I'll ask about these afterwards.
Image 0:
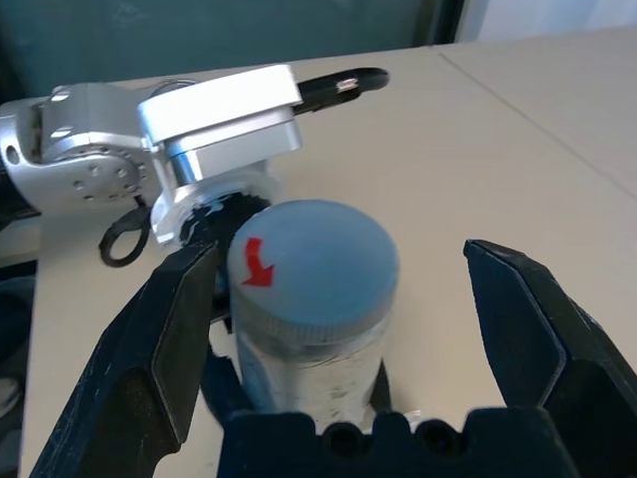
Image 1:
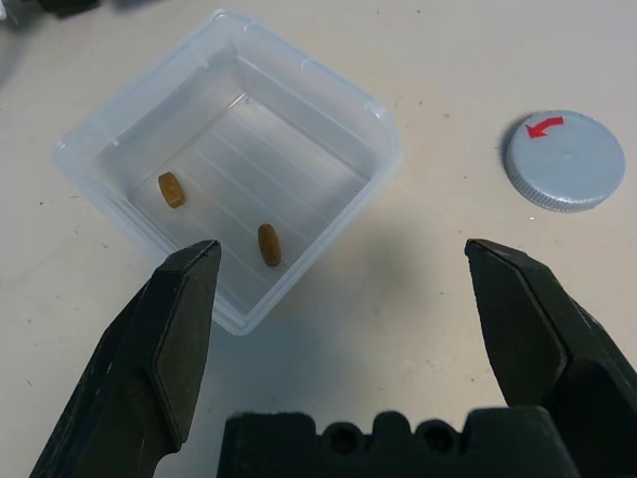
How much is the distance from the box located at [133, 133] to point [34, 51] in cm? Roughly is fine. approximately 13 cm
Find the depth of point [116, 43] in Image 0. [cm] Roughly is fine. approximately 89 cm
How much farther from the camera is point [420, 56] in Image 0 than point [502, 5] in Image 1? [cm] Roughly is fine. 50 cm
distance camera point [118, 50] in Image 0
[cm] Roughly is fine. approximately 90 cm
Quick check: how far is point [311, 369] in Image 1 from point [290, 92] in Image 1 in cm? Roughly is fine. approximately 13 cm
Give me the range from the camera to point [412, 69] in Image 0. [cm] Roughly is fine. approximately 71 cm
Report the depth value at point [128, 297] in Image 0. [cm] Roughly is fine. approximately 34 cm
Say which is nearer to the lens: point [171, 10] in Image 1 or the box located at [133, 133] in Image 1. the box located at [133, 133] in Image 1
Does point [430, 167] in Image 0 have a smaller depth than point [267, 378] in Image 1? no
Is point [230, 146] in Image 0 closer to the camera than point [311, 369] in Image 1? yes
